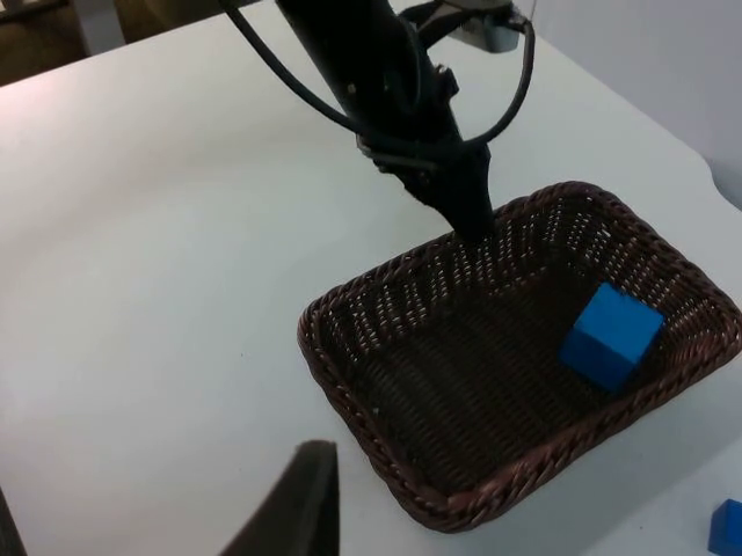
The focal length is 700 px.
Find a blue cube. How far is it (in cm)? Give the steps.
Location: (617, 327)
Edges: (586, 376), (635, 299)
Size in the image = sqrt((635 - 586)^2 + (376 - 299)^2) = 91 px
Real size: about 6.9 cm
Depth = focal length * real size / size in the image = 700 * 6.9 / 91 = 53.1 cm
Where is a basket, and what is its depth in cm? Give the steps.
Location: (431, 352)
Edges: (451, 234), (594, 445)
Size in the image = sqrt((594 - 451)^2 + (445 - 234)^2) = 255 px
Real size: about 19.1 cm
Depth = focal length * real size / size in the image = 700 * 19.1 / 255 = 52.4 cm
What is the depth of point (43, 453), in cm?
50.5
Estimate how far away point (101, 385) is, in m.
0.539
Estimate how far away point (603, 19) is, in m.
0.746
